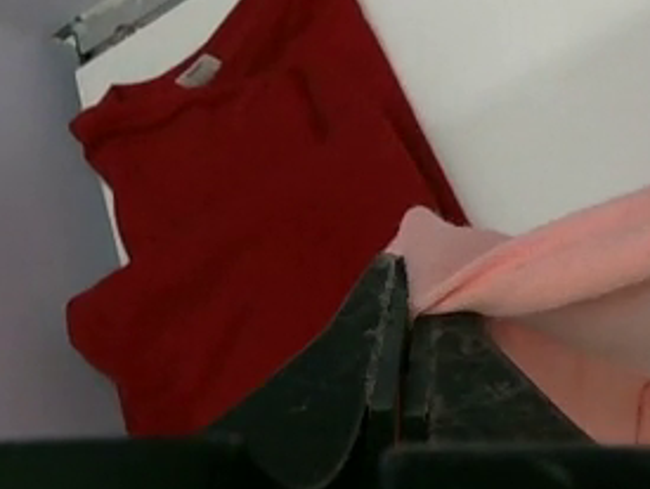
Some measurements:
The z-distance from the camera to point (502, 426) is 82 millimeters.
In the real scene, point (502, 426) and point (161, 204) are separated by 470 millimeters, point to point.
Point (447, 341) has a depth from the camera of 106 millimeters.
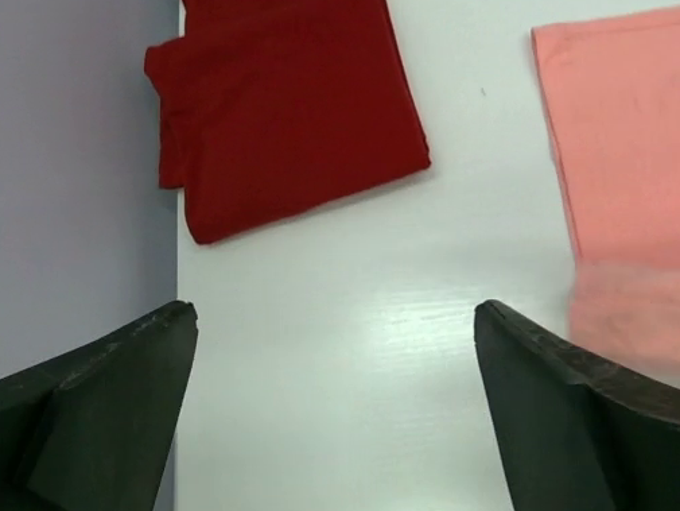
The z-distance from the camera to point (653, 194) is 360 millimeters.
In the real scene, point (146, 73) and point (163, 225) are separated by 134 millimeters, point to point.
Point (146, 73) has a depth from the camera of 455 millimeters.
